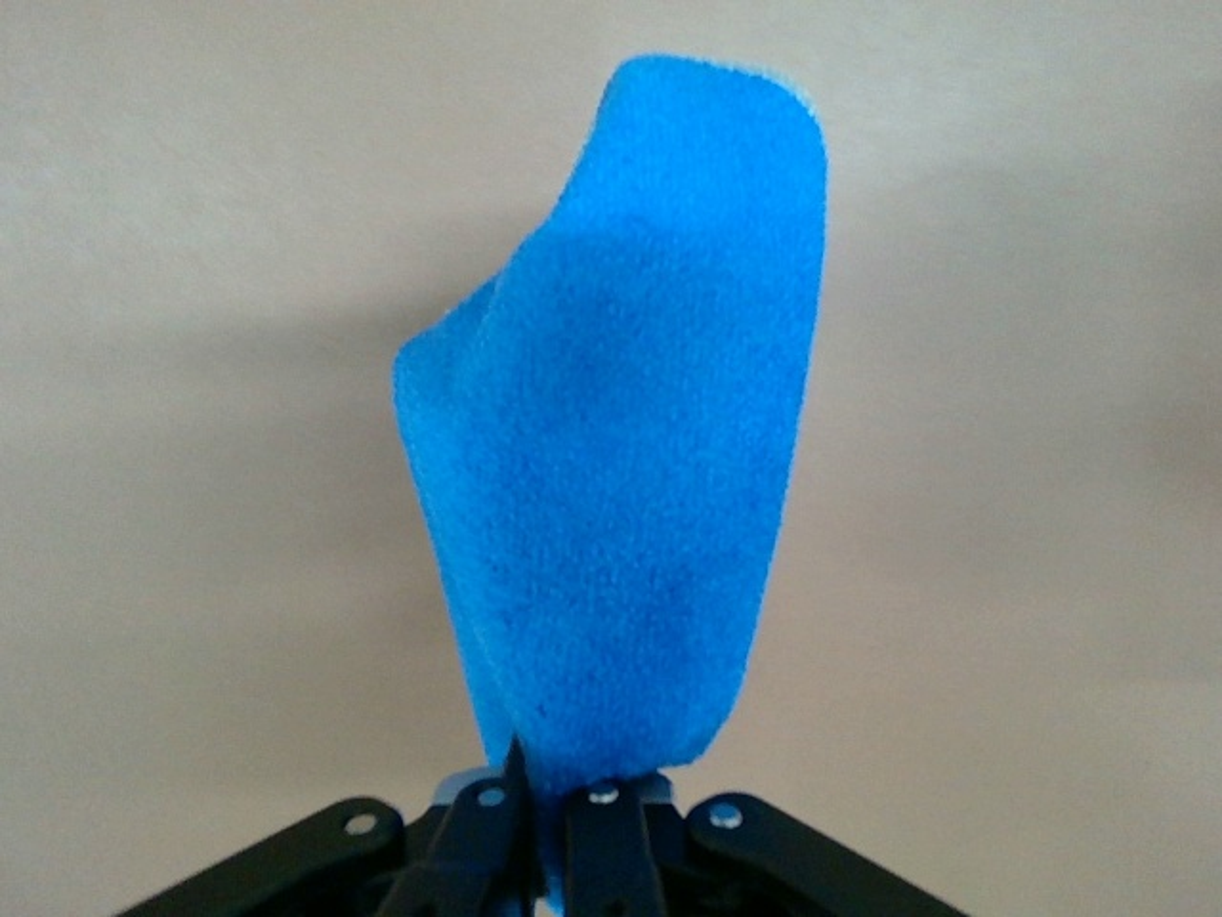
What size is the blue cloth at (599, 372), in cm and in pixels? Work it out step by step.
Actual span ≈ 12.1 cm
Edges: (530, 776), (654, 59)
Apparent span = √((654 - 530)² + (776 - 59)²) = 728 px
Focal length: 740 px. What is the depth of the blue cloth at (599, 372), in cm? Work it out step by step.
Distance = focal length · actual span / apparent span = 740 · 12.1 / 728 = 12.3 cm
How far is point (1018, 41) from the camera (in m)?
0.336
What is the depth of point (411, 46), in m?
0.345
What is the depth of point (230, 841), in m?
0.512
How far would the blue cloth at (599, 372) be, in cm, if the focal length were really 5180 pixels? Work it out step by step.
Distance = focal length · actual span / apparent span = 5180 · 12.1 / 728 = 86.1 cm
